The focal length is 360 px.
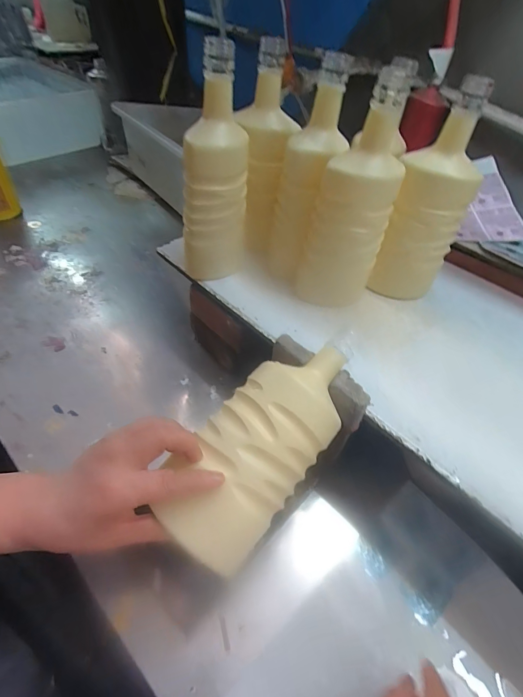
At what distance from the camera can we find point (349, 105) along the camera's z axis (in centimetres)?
41.5

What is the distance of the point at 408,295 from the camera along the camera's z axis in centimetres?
52.9

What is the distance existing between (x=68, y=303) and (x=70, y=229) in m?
0.228

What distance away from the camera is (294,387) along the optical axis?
339mm

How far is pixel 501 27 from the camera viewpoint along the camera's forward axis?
0.654 meters

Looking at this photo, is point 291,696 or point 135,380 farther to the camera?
point 135,380

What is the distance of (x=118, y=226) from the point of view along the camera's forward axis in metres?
0.790

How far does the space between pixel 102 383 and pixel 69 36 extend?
3.561ft

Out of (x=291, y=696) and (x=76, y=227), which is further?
(x=76, y=227)

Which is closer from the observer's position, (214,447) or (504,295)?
(214,447)

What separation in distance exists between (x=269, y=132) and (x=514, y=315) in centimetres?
43.0

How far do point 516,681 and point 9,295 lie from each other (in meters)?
0.829

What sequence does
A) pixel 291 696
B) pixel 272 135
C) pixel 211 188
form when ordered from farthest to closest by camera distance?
pixel 272 135, pixel 211 188, pixel 291 696

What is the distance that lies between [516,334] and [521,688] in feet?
1.255

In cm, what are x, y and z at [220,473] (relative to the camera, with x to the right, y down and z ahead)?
(-3.5, 10.6, 30.0)

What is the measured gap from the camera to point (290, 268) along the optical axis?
18.56 inches

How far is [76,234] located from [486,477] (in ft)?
2.630

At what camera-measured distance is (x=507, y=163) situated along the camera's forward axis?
70.0cm

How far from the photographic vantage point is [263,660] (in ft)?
1.096

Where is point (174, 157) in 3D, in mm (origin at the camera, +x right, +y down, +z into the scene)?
(-168, -370, 690)

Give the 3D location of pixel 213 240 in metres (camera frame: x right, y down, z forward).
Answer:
(-0.063, -0.141, 0.464)

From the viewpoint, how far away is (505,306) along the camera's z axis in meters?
0.535

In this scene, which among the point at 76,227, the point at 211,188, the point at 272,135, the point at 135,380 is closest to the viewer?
the point at 211,188
